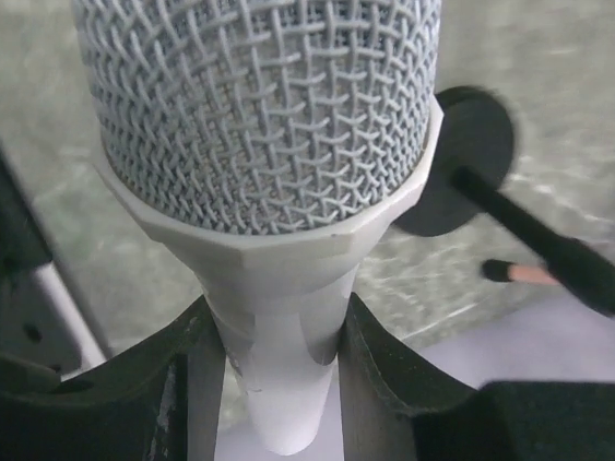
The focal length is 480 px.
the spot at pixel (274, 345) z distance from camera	11cm
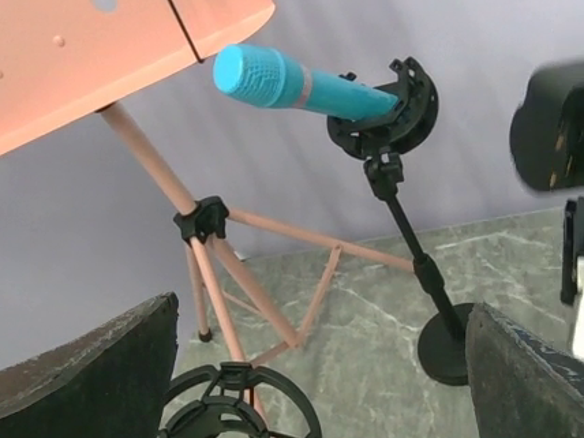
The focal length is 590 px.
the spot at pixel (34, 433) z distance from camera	8cm
